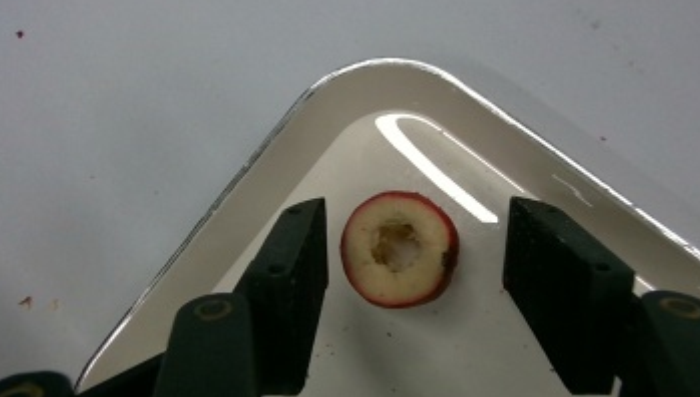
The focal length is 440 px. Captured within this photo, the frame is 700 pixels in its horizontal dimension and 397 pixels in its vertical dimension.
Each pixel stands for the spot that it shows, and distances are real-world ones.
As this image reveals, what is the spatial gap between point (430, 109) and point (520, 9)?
0.042 meters

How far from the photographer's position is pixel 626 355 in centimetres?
6.2

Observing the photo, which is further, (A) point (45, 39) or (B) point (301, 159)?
(A) point (45, 39)

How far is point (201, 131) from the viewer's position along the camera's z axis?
149 mm

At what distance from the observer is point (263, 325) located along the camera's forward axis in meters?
0.071

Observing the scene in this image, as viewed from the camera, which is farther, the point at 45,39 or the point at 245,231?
the point at 45,39

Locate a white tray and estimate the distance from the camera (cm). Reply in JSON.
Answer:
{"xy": [257, 173], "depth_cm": 12.3}

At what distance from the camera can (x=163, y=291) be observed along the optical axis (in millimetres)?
127

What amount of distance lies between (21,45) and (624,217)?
214 mm

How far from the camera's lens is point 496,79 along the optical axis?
0.408 ft

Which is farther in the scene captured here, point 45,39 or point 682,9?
point 45,39

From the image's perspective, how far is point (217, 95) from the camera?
0.149m

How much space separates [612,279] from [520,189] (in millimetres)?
55

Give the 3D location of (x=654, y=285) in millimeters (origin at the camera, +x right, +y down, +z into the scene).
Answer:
(76, 22, 103)

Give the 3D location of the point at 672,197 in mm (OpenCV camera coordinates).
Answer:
(84, 0, 108)

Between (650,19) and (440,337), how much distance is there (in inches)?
4.15

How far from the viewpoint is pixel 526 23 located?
124 millimetres

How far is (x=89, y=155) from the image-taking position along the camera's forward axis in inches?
6.29
